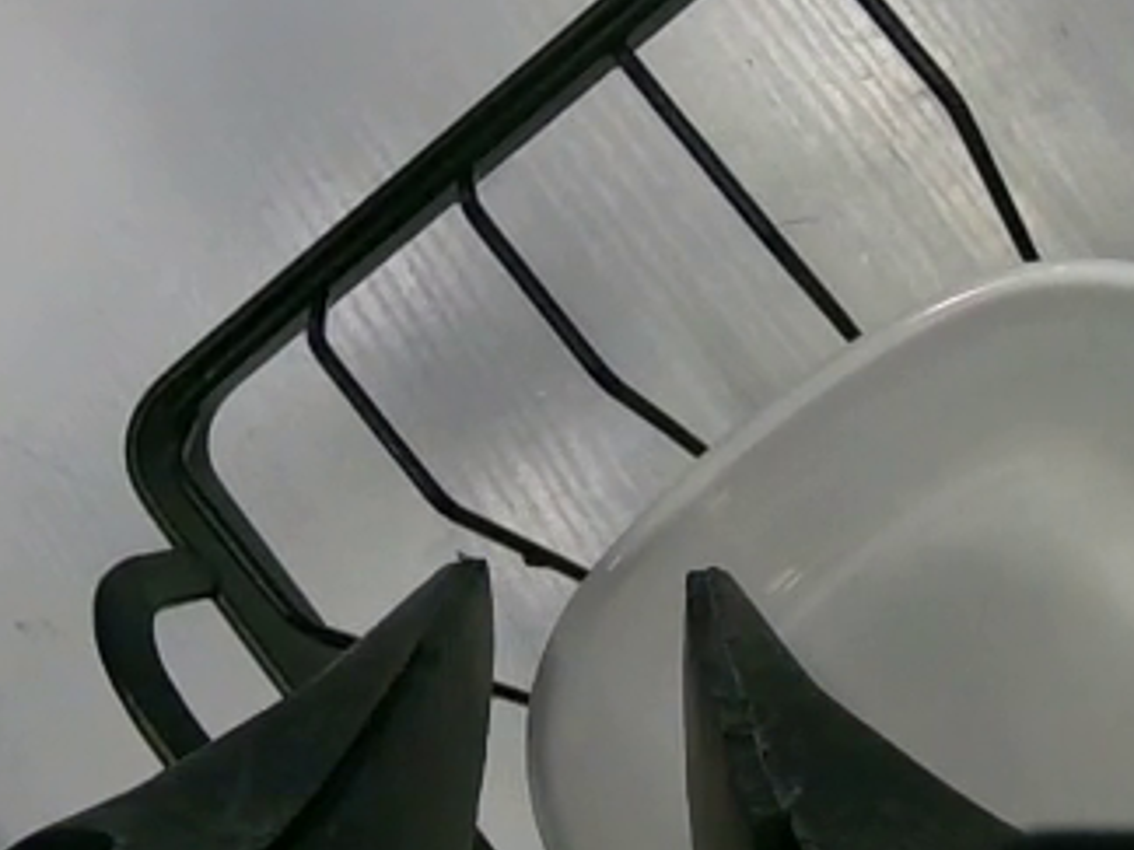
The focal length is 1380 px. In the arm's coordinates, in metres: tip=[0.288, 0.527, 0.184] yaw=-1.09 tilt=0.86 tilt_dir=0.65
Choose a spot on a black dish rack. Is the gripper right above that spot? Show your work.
Black dish rack: at (372, 236)
Going straight down, the gripper lands at: (596, 584)
Gap right in the picture ≈ -0.027 m
Gap up in the picture ≈ 0.040 m
Picture right, in the arm's axes = (cos(yaw), sin(yaw)) = (cos(-1.09), sin(-1.09)) = (0.462, -0.887)
Picture up, in the arm's axes = (-sin(yaw), cos(yaw)) = (0.887, 0.462)
Move = gap right × picture right + gap up × picture up = -0.027 × (0.462, -0.887) + 0.040 × (0.887, 0.462) = (0.023, 0.042) m
Goal = tip + move = (0.288, 0.527) + (0.023, 0.042) = (0.311, 0.569) m
Length of the move = √(0.023² + 0.042²) = 0.048 m
Lined up (within 0.02 m)? 0.048 ≥ 0.02, so no
